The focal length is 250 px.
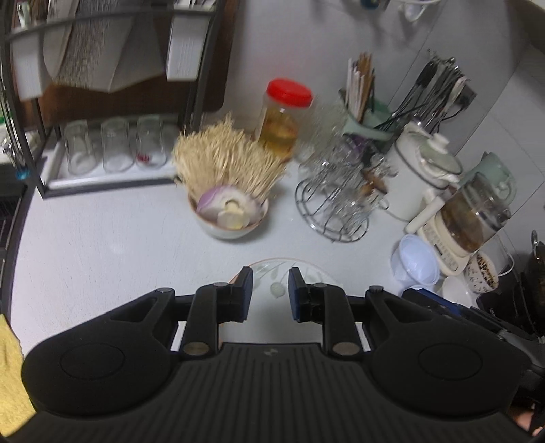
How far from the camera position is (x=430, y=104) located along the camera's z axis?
54.0cm

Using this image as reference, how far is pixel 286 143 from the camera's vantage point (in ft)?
1.70

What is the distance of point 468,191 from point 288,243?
44.7 cm

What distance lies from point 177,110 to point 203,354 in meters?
0.43

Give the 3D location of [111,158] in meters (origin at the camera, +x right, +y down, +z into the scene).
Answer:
(-0.291, -0.101, 0.388)

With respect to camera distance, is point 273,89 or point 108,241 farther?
point 273,89

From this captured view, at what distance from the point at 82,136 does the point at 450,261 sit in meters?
0.81

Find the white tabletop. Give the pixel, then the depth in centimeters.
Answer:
(102, 256), 30.5 centimeters

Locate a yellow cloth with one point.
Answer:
[10, 367]

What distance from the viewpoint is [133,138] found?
38.8 cm

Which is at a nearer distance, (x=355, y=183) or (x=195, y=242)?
(x=195, y=242)

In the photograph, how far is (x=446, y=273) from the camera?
0.47m

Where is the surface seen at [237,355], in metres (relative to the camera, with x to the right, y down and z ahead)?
(-0.009, 0.036, 0.058)

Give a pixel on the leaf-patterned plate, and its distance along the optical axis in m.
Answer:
(322, 277), 0.348 m

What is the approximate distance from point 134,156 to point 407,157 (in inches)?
21.61

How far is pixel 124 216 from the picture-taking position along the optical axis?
35.8 centimetres

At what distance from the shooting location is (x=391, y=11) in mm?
389

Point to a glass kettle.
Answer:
[477,211]

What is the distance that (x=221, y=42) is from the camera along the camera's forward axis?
13.69 inches

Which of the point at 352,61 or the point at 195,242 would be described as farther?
the point at 352,61

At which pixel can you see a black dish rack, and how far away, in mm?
[115, 188], 379 mm

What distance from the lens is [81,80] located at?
227mm

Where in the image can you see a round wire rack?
(334, 204)
